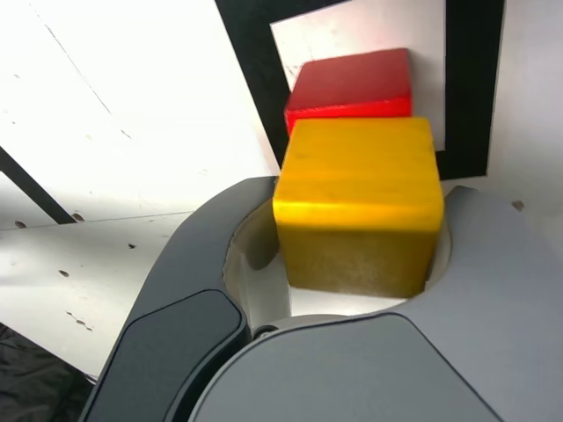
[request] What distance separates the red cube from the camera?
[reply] 116 mm
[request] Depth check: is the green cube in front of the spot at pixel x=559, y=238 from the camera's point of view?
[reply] no green cube in view
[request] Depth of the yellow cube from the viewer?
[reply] 81 mm
